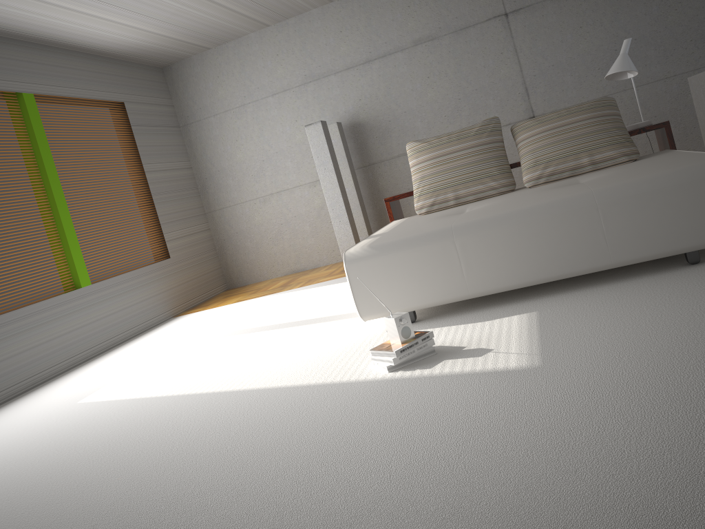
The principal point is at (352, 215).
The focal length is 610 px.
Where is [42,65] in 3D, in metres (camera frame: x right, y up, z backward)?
(-3.11, 1.51, -6.10)

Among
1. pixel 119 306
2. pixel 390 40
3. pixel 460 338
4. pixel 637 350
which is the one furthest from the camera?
pixel 390 40

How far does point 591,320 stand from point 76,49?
19.9 feet

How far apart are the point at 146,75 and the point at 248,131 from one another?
1.47 m

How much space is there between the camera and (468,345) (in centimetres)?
292

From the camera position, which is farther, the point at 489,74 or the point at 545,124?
the point at 489,74

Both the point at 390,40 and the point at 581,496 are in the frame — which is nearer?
the point at 581,496

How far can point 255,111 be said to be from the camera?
7.94 m

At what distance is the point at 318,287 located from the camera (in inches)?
243

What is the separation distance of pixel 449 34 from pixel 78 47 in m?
4.15

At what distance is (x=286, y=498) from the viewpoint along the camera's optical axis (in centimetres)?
190

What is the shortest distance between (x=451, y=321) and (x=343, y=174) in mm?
4114

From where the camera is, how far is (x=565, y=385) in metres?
2.15

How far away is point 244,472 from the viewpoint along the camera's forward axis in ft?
7.19

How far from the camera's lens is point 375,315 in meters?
3.62

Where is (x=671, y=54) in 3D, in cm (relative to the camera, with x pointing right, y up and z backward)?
(344, 174, -656)

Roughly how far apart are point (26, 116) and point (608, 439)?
580 cm

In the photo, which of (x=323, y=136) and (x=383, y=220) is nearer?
(x=323, y=136)

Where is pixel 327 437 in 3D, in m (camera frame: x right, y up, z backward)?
(-0.09, -0.83, -2.29)

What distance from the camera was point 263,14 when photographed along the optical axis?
721cm

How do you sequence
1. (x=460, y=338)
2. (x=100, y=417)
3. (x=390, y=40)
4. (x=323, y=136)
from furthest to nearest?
(x=390, y=40), (x=323, y=136), (x=100, y=417), (x=460, y=338)

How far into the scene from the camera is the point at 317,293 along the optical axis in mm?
5791

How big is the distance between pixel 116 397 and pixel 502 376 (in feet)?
8.67
